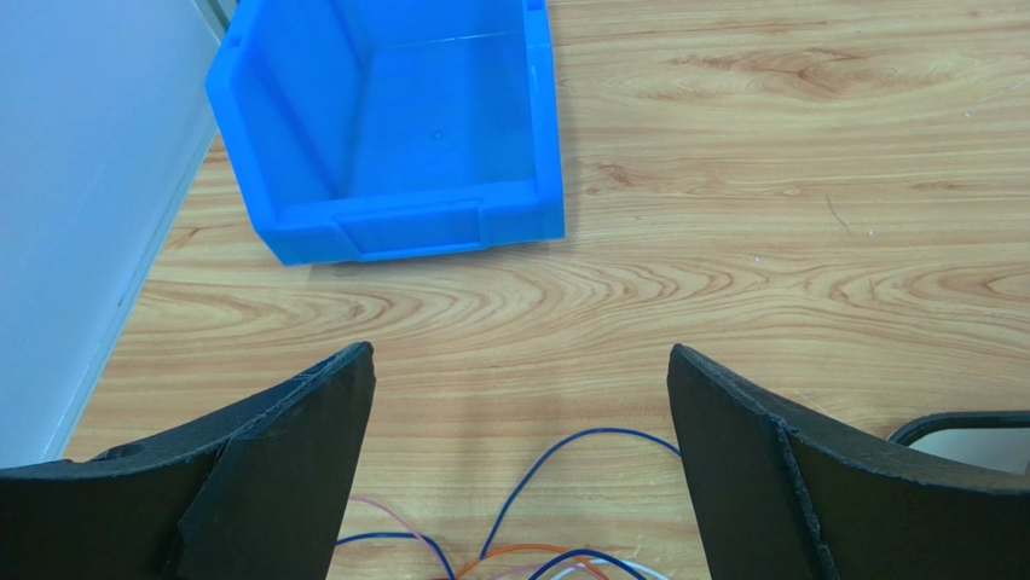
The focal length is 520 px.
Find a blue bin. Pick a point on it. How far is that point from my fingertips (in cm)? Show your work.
Where the fingertips would meet: at (519, 359), depth: about 14.9 cm
Blue bin: at (385, 105), depth: about 37.7 cm
Ahead = object depth - fingertip depth = 37.7 - 14.9 = 22.8 cm
Right of the fingertips: about -9.9 cm
Down from the fingertips: about -15.6 cm
Straight-line distance = sqrt(ahead^2 + right^2 + down^2) = sqrt(22.8^2 + (-9.9)^2 + (-15.6)^2) = 29.3 cm
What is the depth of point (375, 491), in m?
0.238
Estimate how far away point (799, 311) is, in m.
0.265
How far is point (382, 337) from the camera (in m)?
0.280
